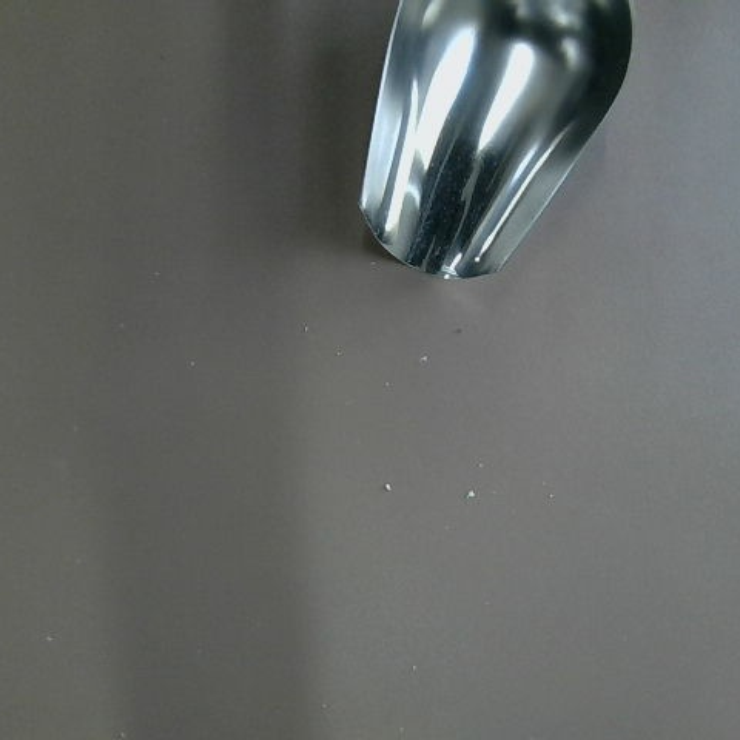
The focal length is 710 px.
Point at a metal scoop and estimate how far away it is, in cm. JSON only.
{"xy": [498, 88], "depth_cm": 30.8}
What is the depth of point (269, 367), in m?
0.331
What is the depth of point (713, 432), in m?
0.344
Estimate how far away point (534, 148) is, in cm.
30.9
